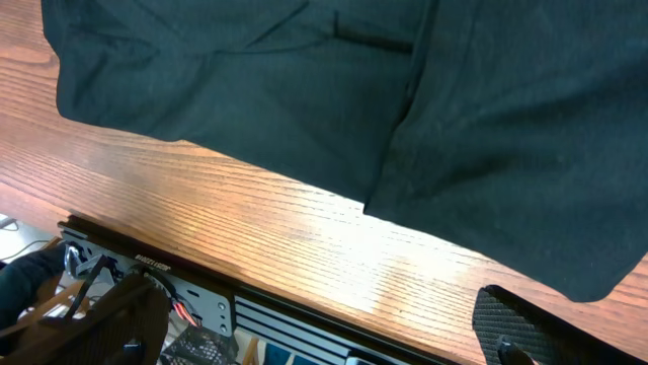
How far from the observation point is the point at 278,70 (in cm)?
22.4

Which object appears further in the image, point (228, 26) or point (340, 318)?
point (340, 318)

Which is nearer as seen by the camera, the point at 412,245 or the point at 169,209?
the point at 412,245

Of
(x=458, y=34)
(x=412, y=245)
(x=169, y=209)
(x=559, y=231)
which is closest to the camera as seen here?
(x=458, y=34)

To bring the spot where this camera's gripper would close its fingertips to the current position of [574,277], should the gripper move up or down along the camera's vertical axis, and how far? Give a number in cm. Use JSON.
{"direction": "down", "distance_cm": 2.6}

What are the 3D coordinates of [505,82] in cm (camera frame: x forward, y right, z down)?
(18.1, 10.2, -5.5)

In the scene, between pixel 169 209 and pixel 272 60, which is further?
pixel 169 209

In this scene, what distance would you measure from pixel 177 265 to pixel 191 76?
0.219m

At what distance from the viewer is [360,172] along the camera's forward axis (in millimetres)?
240

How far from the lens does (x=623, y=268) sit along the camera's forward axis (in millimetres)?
195

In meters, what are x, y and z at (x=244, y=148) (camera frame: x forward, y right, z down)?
(0.263, -0.061, -0.026)

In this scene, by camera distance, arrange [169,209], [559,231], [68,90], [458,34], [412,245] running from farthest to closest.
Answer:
[169,209] > [68,90] > [412,245] > [559,231] > [458,34]

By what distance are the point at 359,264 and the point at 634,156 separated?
0.193m

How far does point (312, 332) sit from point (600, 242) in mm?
248

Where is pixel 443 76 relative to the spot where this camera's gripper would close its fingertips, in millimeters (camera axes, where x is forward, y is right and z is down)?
(95, 72, -96)

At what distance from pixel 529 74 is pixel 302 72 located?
0.133 metres

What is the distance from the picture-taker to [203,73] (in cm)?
24.2

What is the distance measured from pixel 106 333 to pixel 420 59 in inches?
7.43

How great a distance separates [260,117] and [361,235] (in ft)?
0.406

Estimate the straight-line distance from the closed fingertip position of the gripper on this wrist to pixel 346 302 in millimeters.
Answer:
237

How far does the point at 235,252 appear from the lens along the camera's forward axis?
33.7cm

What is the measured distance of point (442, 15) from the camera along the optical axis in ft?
0.581

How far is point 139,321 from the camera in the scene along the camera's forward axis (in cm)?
8.0

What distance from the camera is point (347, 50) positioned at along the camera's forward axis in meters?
0.203

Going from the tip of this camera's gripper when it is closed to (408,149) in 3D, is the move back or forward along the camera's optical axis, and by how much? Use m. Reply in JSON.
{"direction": "forward", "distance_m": 0.122}

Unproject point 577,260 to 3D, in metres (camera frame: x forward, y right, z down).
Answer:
(0.203, 0.160, 0.049)

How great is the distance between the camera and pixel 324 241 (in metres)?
0.287
